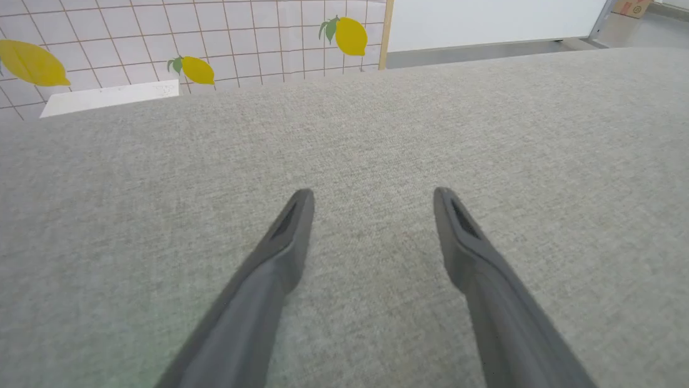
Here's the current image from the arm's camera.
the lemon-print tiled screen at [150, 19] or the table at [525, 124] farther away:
the lemon-print tiled screen
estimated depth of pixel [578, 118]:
10.7 in
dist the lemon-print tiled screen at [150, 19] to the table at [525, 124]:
24.4 in
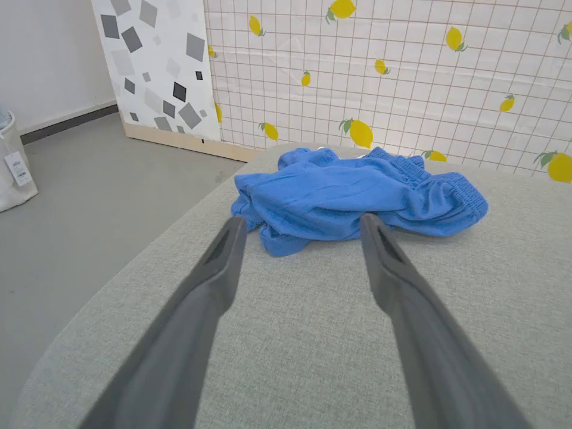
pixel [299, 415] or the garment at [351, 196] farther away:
the garment at [351, 196]
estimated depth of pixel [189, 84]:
44.7 in
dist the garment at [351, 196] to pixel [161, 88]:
47.4 in
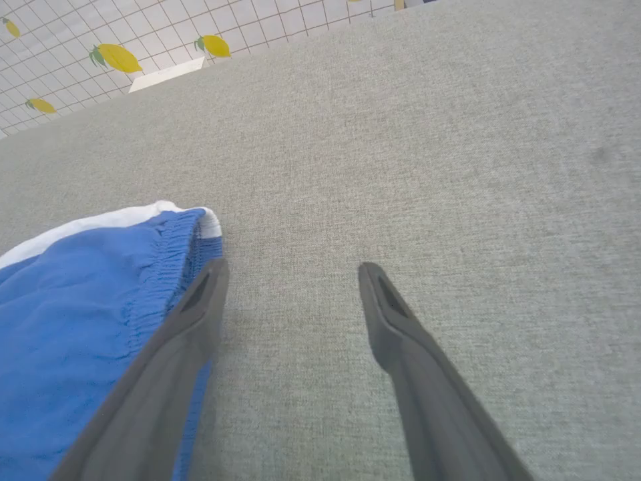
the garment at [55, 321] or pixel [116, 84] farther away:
pixel [116, 84]
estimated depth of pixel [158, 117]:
11.3 in
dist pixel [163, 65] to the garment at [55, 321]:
35.0 in
